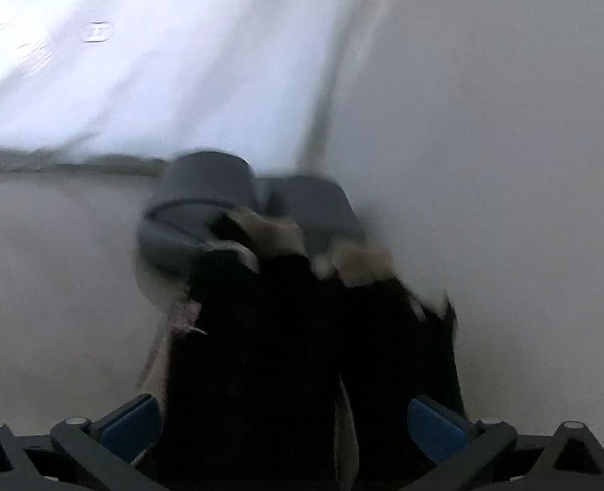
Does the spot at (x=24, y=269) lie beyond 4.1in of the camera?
Yes.
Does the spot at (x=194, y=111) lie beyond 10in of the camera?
Yes.
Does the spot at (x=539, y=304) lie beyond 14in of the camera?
No.
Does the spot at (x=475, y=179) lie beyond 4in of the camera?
Yes.
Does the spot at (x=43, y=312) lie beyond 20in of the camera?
No.
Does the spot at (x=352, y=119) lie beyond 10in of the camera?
Yes.
